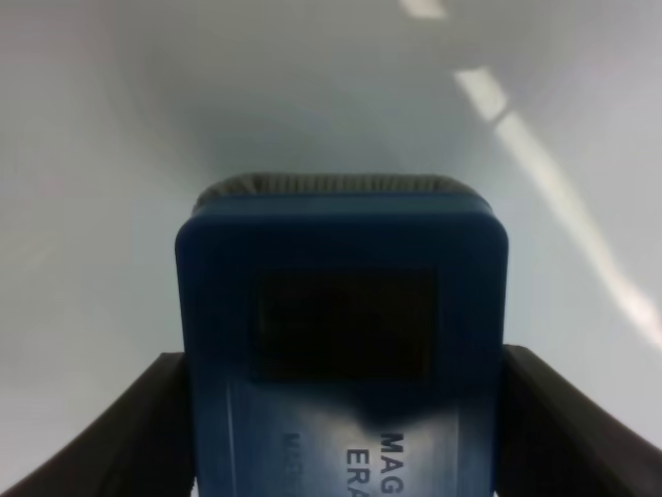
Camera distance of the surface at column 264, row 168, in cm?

17.0 cm

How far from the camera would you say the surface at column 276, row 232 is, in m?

0.097 m

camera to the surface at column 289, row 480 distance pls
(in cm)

10.6 cm

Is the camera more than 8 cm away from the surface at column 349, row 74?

yes

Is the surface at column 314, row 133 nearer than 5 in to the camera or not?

no

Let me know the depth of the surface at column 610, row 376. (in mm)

188 mm

